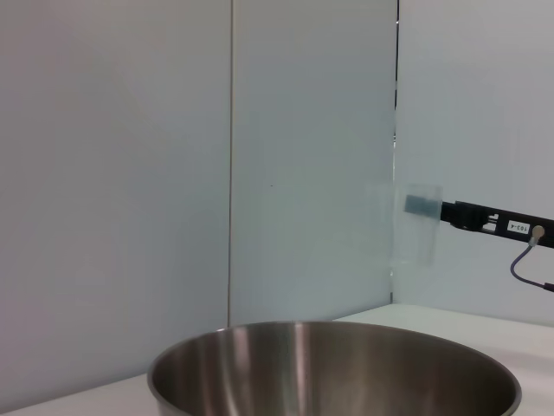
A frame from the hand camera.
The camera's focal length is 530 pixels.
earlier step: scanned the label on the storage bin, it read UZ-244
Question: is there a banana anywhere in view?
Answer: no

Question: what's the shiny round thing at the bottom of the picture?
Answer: a metal bowl or pot

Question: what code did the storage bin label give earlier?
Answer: UZ-244

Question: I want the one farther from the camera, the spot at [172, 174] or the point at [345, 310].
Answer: the point at [345, 310]

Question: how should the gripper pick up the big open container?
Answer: grip it firmly by the rim and lift slowly, keeping it level.

